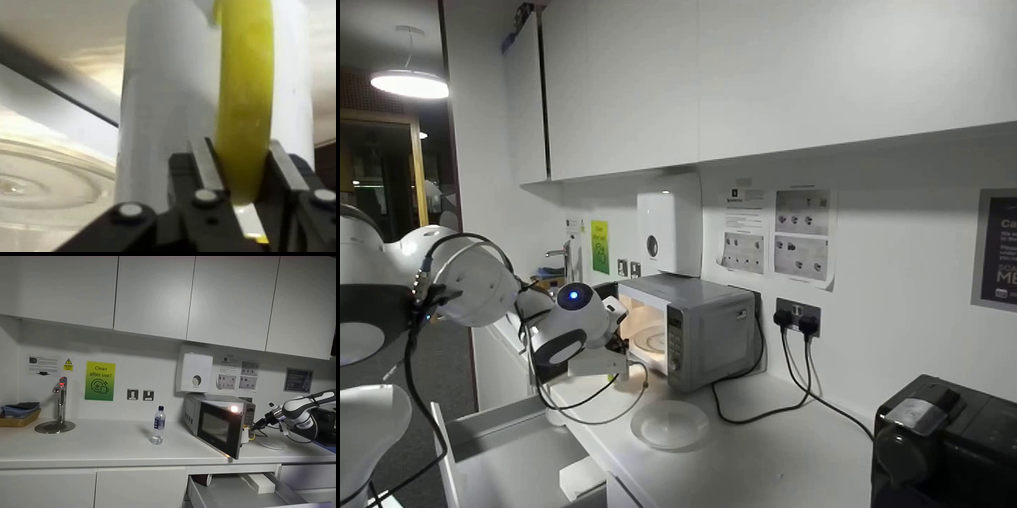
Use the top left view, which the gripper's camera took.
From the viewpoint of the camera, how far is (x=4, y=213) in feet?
1.778

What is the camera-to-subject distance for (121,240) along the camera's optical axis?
110 millimetres

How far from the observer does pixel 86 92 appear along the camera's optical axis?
38.7cm

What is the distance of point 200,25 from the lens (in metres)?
0.179

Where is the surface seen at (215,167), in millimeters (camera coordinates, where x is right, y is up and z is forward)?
(13, -12, 149)

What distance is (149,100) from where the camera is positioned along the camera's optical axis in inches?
7.19

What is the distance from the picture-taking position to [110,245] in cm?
10.8

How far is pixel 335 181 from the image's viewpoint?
0.402 metres

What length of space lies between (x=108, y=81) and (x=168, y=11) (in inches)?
7.43

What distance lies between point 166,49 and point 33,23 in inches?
5.95

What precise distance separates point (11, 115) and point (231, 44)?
0.213m

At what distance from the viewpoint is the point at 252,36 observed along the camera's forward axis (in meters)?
0.158

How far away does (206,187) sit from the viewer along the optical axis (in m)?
0.133

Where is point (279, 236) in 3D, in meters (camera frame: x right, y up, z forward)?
(0.030, -0.031, 0.147)

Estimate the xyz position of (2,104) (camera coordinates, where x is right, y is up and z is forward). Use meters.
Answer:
(-0.104, 0.013, 0.320)

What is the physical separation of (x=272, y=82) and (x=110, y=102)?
0.254 meters
